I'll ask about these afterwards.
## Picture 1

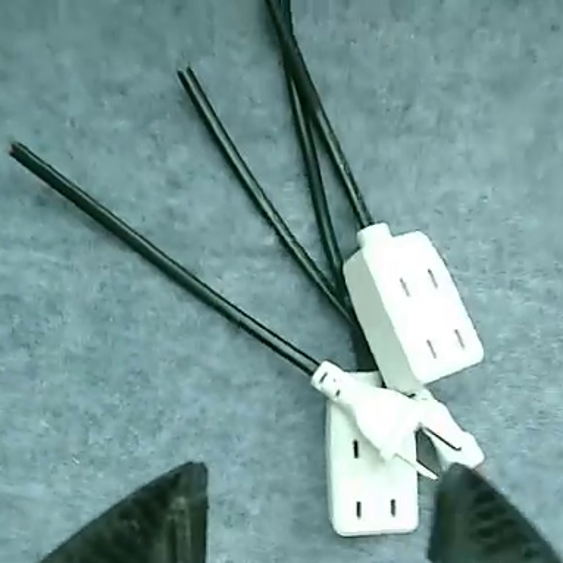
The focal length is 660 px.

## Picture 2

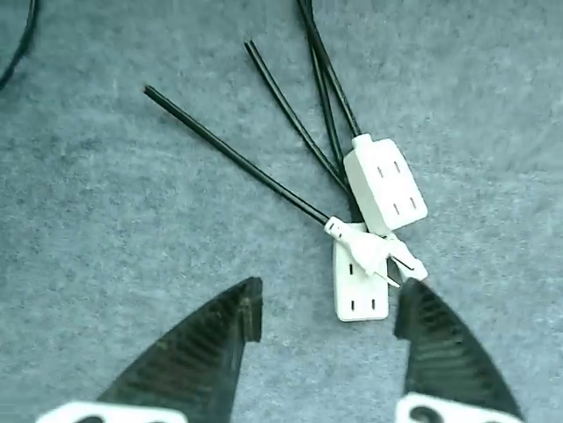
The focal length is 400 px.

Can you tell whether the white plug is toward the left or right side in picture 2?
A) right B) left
A)
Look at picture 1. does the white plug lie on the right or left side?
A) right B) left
A)
